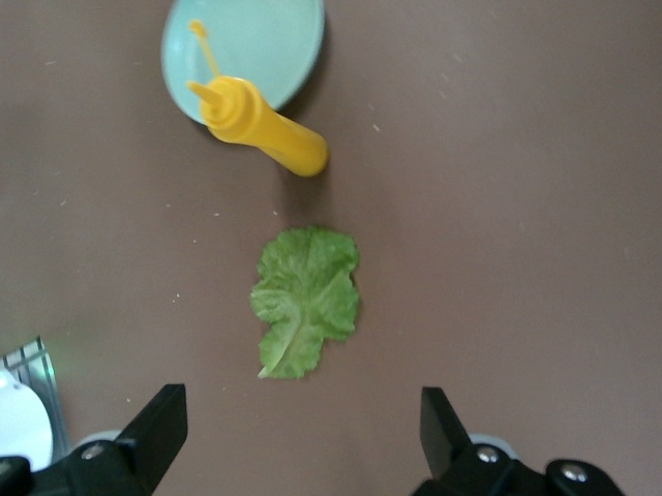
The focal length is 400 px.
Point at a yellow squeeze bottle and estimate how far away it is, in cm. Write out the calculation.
Position in the image: (235, 111)
Opposite edges: (217, 137), (259, 93)
Size in pixels = sqrt((259 - 217)**2 + (137 - 93)**2) = 61 px
Actual size ~ 4.4 cm
Depth = focal length * actual size / size in pixels = 400 * 4.4 / 61 = 28.9 cm
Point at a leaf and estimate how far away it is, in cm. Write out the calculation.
Position in the image: (306, 295)
Opposite edges: (304, 228), (304, 373)
Size in pixels = 373 - 228 = 145 px
Actual size ~ 14.6 cm
Depth = focal length * actual size / size in pixels = 400 * 14.6 / 145 = 40.3 cm
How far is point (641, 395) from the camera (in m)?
0.305
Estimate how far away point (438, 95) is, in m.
0.371
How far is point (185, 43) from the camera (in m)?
0.466
